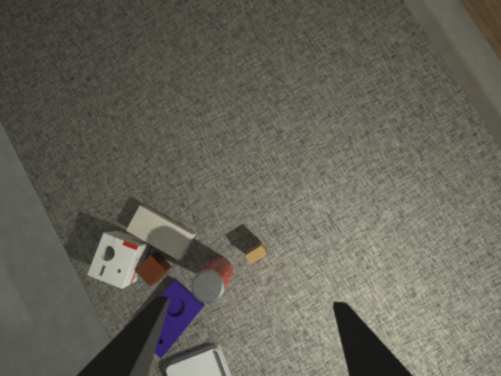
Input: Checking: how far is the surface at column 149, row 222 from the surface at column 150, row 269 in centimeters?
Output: 9.1
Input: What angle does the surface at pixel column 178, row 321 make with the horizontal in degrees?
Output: 0
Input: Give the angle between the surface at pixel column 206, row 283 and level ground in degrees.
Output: 0
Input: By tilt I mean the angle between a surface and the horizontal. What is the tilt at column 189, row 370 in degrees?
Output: 0
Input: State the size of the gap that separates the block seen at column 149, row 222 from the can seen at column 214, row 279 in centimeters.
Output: 5.1
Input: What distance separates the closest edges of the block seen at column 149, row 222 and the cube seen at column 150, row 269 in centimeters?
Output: 1.3
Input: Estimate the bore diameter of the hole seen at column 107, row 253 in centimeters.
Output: 2.8
